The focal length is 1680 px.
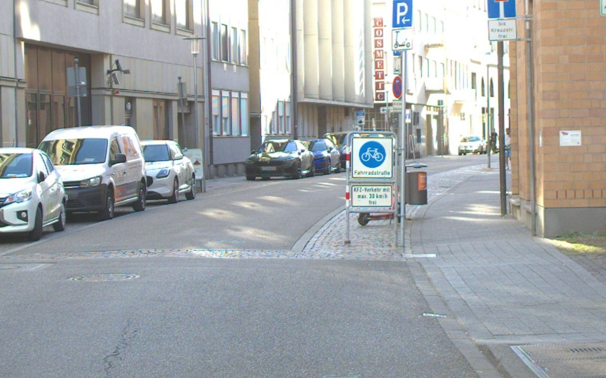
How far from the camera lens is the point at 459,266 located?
19.9 m

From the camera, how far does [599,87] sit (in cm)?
2368

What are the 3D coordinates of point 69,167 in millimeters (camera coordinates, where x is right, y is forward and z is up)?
(-4024, 28920, 363)

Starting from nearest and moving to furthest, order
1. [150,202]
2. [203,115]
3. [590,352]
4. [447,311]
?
1. [590,352]
2. [447,311]
3. [150,202]
4. [203,115]

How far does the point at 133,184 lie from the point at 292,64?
39.2 meters

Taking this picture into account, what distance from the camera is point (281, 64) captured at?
69.5 m

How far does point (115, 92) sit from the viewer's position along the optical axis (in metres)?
46.9

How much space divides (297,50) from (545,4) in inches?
1922

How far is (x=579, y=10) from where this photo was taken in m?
23.7

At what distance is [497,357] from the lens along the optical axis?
38.6 feet

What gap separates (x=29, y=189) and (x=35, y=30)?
44.7 feet

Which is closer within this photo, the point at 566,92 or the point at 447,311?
the point at 447,311

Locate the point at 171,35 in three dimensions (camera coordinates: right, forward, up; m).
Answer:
(-4.11, 52.47, 4.77)

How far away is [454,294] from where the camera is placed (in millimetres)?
16628

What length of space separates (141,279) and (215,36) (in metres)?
40.4

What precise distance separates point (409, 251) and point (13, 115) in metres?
16.7

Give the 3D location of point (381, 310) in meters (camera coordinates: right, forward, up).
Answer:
(0.70, 14.96, -1.07)

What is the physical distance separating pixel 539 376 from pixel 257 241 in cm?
1408

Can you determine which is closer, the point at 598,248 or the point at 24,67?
the point at 598,248

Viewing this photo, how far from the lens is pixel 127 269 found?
63.5ft

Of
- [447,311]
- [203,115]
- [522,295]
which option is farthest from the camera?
[203,115]

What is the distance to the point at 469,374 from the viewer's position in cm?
1097

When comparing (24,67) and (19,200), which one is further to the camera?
(24,67)
